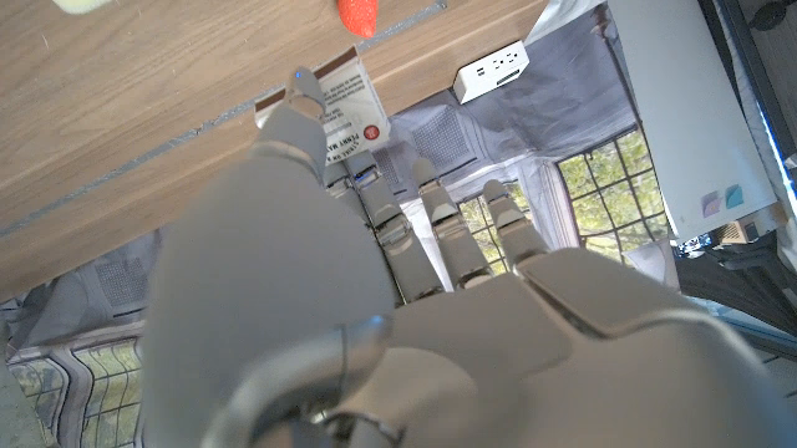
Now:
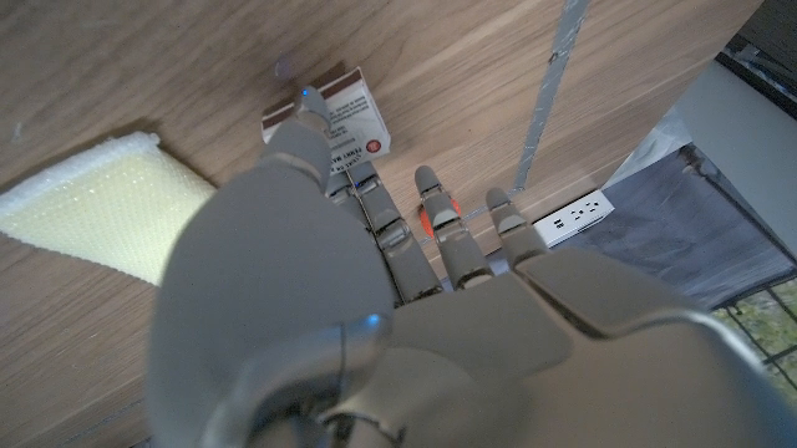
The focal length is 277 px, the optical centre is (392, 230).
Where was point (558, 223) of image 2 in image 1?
[481, 72]
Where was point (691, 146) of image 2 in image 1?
[605, 5]
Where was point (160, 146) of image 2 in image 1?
out of view
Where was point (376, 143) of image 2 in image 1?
moved
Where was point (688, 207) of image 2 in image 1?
[586, 68]
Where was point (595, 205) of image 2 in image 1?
[514, 57]
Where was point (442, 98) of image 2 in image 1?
out of view
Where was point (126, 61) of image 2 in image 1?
out of view
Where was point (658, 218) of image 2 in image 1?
[562, 78]
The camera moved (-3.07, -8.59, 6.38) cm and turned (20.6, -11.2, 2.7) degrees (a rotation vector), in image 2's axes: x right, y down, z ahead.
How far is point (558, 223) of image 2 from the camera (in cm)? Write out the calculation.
Match in image 1: (481, 72)
Lens distortion: small, but non-square pixels can throw off triangulation
Estimated depth ≈ 53.4 cm
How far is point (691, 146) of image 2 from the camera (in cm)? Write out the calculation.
Match in image 1: (605, 5)
Lens distortion: small, but non-square pixels can throw off triangulation
Estimated depth ≈ 50.8 cm
